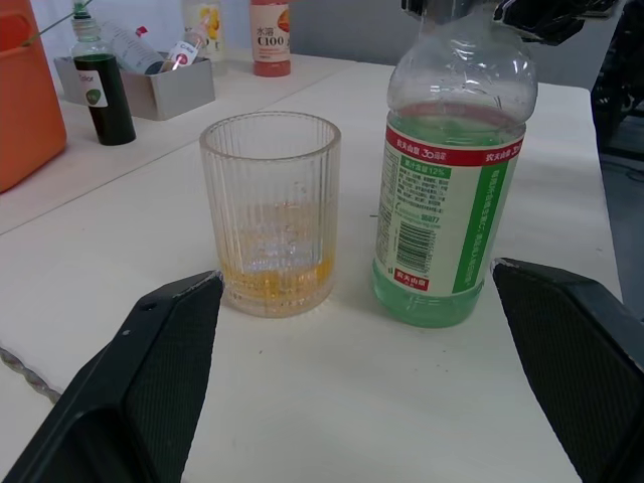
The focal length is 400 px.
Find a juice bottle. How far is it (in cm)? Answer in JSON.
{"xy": [461, 96], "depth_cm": 16.1}
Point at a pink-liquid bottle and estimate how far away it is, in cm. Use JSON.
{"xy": [263, 15], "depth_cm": 61.1}
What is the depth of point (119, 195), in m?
0.333
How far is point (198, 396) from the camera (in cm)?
8.0
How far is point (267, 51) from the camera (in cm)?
63.3
